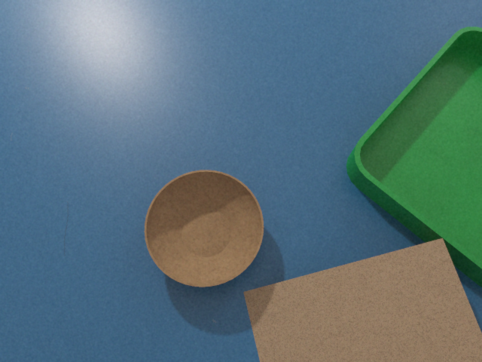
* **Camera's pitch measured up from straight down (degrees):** 20
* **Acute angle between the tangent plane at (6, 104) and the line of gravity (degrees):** 90
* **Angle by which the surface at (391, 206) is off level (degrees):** 90
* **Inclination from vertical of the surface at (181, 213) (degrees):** 60
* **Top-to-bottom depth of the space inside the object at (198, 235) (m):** 0.025
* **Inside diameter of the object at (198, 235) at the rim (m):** 0.096
